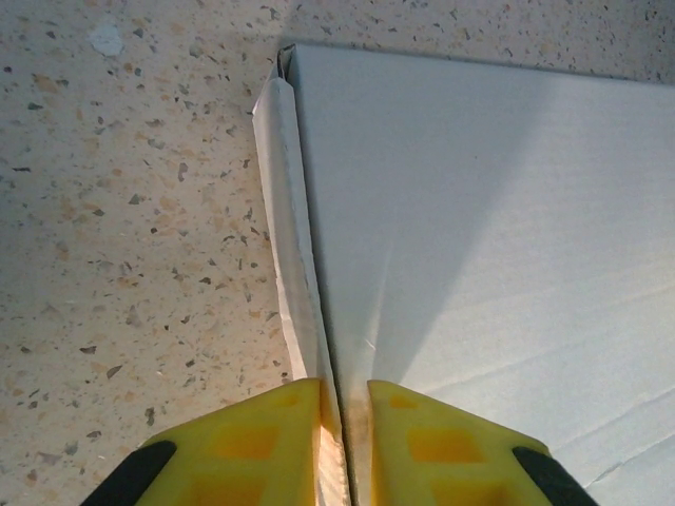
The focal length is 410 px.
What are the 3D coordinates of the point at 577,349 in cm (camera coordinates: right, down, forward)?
(8.3, 3.3, 14.0)

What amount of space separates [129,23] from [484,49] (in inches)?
4.93

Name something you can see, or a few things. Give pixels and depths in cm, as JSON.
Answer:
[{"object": "lid", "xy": [474, 211], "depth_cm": 11.4}]

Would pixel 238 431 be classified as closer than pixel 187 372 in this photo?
Yes

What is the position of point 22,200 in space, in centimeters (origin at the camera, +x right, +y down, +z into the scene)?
(-7.1, -1.2, 9.2)

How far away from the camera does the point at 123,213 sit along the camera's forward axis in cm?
10.1

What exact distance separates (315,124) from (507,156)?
6.4cm

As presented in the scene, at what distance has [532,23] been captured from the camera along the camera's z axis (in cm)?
17.2

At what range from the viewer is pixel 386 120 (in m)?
0.10

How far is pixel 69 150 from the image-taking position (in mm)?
97

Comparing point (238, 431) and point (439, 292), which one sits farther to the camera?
point (439, 292)

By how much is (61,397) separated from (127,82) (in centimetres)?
7.8

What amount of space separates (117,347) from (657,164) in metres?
0.20

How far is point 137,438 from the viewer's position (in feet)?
0.32

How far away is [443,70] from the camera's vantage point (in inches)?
4.60

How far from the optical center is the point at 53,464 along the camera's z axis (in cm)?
9.1

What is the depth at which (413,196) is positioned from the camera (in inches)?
4.06
